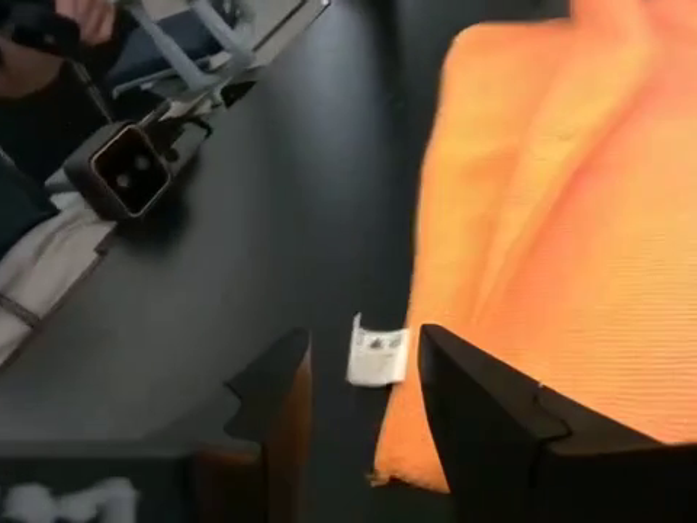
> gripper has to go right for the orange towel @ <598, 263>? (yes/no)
yes
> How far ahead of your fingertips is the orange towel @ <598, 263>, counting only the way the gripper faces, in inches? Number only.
2.6
